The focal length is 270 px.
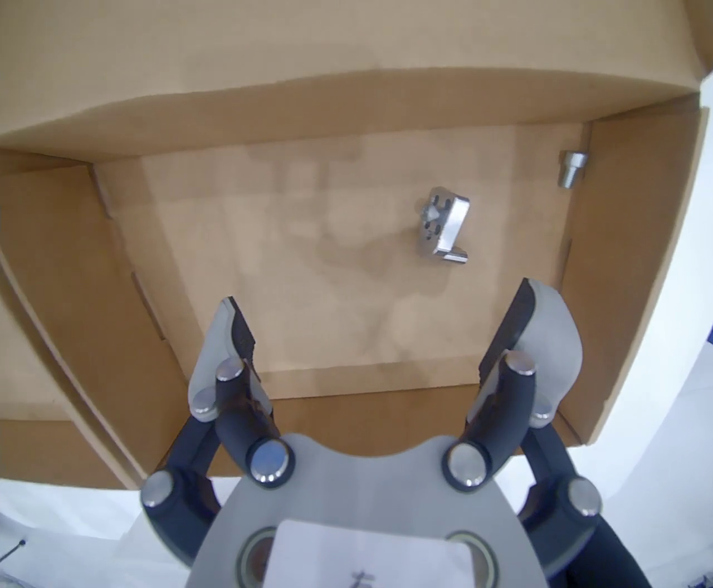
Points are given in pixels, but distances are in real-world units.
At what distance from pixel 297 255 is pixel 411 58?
12.4cm

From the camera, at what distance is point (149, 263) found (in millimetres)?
170

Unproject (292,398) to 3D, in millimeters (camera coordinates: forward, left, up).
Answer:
(226, 64, -101)

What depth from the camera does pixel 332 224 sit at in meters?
0.171

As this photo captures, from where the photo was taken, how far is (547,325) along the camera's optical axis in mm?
87

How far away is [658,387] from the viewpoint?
0.265 meters

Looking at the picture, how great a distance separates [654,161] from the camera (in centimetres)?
12.2

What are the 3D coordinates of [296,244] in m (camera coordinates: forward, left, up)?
(0.174, 0.046, 0.024)

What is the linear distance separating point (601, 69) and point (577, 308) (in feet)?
0.478

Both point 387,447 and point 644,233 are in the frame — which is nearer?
point 644,233

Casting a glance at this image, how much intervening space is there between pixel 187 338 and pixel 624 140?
1.000 ft

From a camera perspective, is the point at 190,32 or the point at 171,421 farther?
the point at 171,421

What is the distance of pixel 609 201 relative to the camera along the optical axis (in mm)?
151

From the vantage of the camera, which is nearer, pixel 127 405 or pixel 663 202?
pixel 663 202

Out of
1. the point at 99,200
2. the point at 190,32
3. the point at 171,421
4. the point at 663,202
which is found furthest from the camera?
the point at 171,421

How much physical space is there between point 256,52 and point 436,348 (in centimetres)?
20.8

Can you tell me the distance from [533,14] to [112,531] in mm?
685

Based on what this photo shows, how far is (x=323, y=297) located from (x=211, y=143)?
0.116 meters

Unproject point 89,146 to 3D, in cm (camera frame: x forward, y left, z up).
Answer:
(11.8, 13.9, 6.7)

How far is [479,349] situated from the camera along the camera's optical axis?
21.8 cm

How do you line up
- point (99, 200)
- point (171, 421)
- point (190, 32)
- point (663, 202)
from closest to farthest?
point (190, 32)
point (663, 202)
point (99, 200)
point (171, 421)

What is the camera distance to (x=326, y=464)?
5.9 cm

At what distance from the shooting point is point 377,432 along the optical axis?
0.200 m
